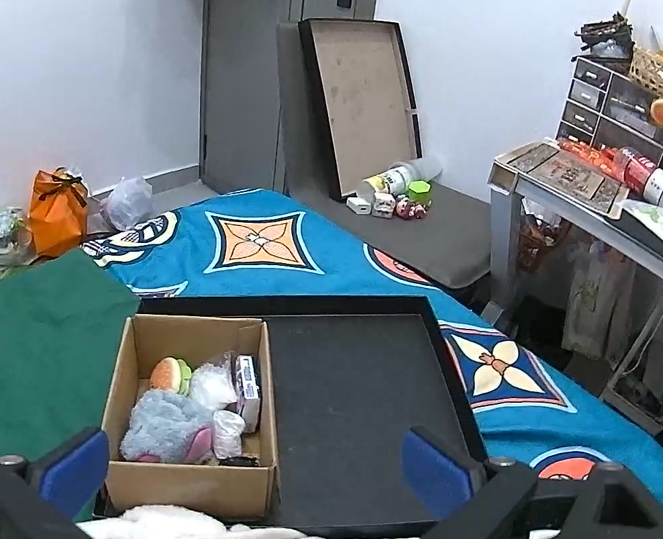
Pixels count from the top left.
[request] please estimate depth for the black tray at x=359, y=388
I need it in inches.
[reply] 23.8in
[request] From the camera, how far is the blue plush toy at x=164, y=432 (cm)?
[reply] 42.0cm
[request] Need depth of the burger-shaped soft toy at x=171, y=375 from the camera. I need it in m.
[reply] 0.512m
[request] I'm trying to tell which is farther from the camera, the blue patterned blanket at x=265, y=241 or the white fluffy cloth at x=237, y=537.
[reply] the blue patterned blanket
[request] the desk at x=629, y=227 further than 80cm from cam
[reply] no
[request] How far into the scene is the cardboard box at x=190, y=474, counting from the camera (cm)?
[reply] 36.9cm
